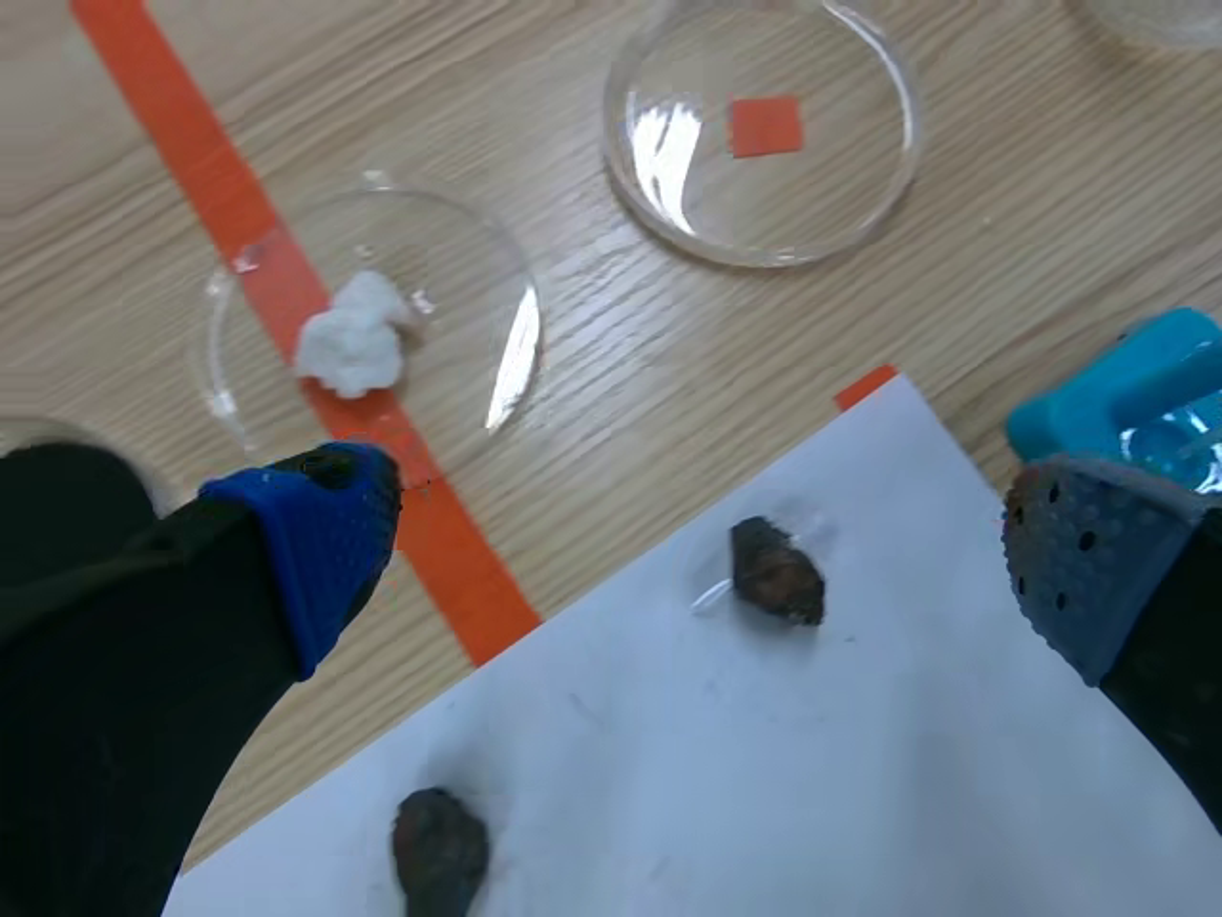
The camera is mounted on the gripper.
In this image, the depth of the dark stone is roughly 172 mm.
Width-wise, the dark stone comes in at 20 mm.
The distance from the camera to the petri dish is 223 mm.
Taking depth into account, the dark stone @ x=776, y=570 and the petri dish @ x=760, y=125 are 136 mm apart.
